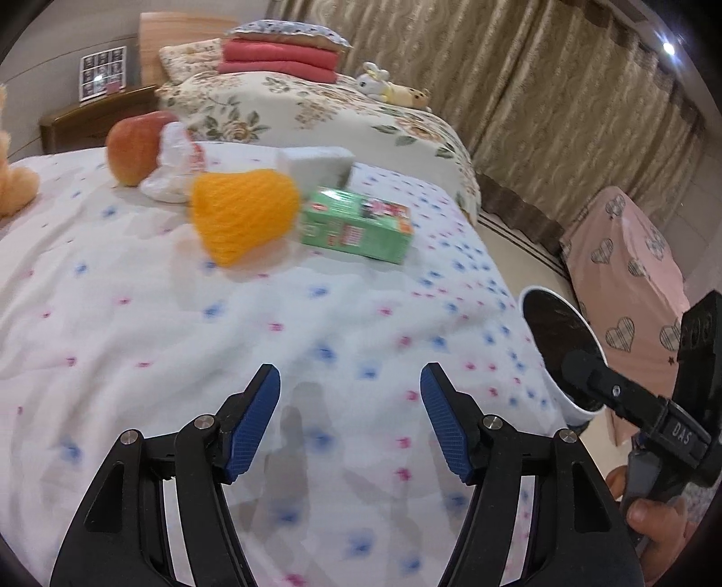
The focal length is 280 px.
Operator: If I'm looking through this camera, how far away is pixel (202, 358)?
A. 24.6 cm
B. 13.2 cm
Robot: B.
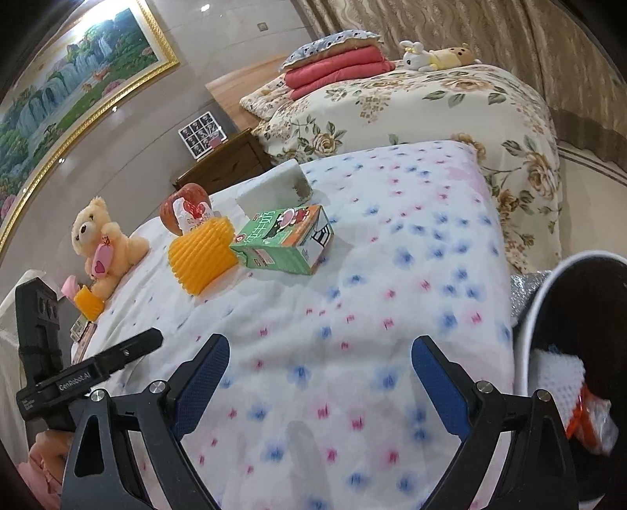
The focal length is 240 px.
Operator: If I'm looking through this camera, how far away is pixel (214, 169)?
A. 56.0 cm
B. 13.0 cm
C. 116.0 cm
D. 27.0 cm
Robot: C.
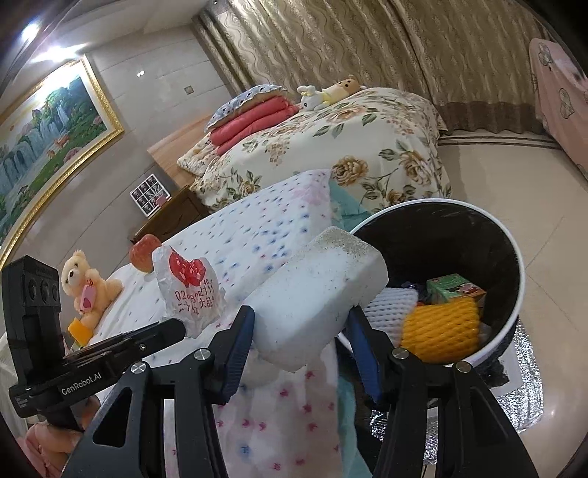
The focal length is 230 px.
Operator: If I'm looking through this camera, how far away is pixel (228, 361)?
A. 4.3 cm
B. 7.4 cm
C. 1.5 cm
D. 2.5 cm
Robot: B.
